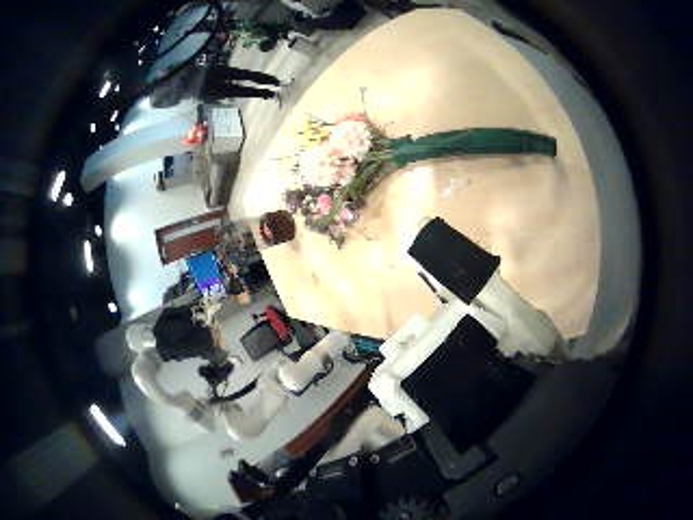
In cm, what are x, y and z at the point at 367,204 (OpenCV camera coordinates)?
(5.5, -11.3, 34.8)

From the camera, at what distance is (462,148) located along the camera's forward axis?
6.48 inches

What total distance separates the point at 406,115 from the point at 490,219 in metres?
0.23

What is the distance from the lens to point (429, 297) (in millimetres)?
321

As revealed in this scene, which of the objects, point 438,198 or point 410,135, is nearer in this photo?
point 410,135

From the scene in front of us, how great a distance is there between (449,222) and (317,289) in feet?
1.58

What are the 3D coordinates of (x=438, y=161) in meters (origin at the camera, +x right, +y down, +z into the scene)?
(0.162, -0.159, 0.225)

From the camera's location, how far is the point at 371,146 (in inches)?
8.66

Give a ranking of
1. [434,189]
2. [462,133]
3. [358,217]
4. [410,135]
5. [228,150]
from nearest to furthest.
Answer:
[462,133], [410,135], [434,189], [358,217], [228,150]

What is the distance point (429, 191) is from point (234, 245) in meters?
0.50

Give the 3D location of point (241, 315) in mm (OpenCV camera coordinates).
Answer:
(-1743, 1024, 2470)

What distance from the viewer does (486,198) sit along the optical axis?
7.71 inches

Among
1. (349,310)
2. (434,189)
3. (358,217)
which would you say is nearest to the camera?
(434,189)

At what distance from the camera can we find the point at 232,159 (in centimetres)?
228.5

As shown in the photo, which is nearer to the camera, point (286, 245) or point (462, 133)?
point (462, 133)

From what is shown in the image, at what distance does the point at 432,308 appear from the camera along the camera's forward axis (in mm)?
324

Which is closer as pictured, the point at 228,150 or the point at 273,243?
the point at 273,243

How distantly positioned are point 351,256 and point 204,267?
2.06 meters

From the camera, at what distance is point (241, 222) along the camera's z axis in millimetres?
444

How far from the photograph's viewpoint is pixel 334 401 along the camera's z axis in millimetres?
1363

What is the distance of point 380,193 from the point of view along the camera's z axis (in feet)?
1.05

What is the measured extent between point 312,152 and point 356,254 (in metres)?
0.27

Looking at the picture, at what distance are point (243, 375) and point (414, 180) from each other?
8.655 feet
